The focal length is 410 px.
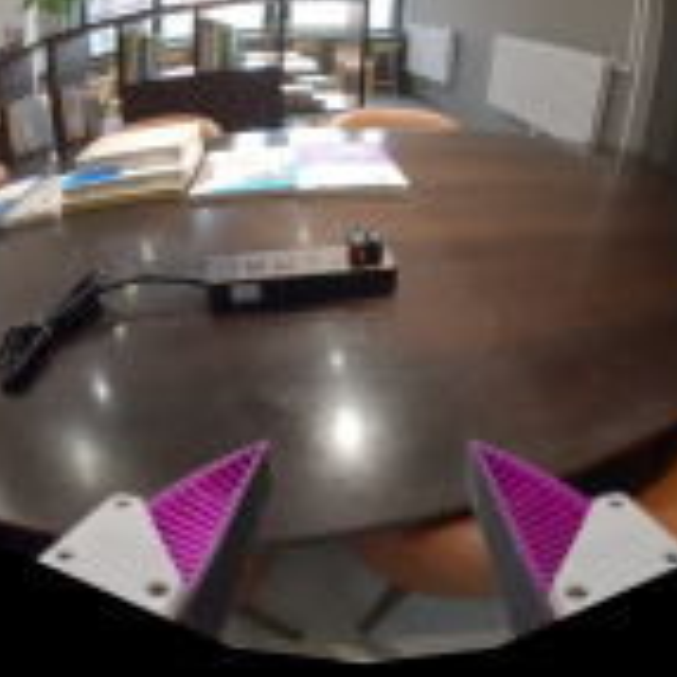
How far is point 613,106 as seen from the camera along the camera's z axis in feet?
6.420

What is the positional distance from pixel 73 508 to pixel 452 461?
12.55 inches

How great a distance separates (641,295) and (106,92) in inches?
158.03

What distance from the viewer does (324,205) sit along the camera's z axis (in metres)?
0.646

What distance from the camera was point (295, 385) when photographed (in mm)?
379

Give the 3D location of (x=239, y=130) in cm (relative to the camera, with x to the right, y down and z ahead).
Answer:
(-47.6, -94.5, 170.5)

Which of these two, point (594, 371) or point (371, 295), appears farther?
point (371, 295)

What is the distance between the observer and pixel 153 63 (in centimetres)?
150.2

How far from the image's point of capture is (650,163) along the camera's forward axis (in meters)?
1.081

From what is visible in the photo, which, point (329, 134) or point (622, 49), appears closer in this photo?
point (329, 134)

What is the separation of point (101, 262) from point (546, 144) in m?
1.214

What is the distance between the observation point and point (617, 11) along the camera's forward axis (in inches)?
60.54

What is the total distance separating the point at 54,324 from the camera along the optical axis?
40.7 cm

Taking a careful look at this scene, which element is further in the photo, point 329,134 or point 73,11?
point 73,11

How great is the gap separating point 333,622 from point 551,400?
1.055 meters

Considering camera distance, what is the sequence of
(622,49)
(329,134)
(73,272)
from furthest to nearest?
(622,49) > (329,134) > (73,272)

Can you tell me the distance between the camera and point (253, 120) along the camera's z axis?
5.524ft

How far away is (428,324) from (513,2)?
152.98 inches

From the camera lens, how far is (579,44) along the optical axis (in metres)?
2.029

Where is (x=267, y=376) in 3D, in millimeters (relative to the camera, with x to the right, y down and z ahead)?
(-67, 36, 386)

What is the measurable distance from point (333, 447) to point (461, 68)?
480.9 centimetres

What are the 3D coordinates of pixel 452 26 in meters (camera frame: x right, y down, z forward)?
(1.285, -3.592, 3.664)

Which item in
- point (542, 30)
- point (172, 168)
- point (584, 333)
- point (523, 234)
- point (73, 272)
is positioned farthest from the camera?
point (542, 30)
